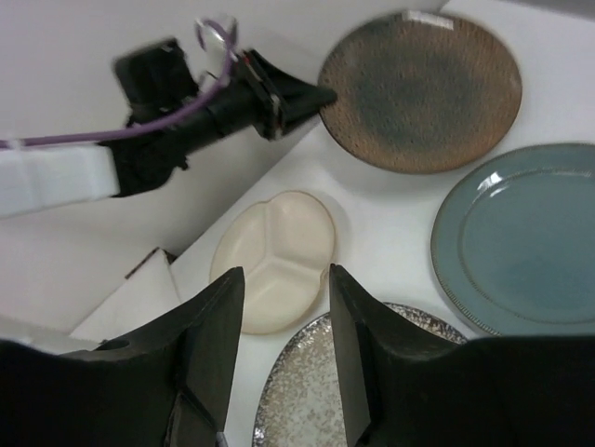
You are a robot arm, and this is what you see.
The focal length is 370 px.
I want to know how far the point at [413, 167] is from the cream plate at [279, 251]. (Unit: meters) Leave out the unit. 0.212
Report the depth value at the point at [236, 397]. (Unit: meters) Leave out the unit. 0.476
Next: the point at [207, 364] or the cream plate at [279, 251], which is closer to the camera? point at [207, 364]
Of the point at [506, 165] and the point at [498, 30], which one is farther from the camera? point at [498, 30]
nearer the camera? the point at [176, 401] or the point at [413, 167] point at [176, 401]
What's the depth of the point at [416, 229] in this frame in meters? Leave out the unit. 0.449
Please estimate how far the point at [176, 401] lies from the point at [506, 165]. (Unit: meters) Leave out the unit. 0.442
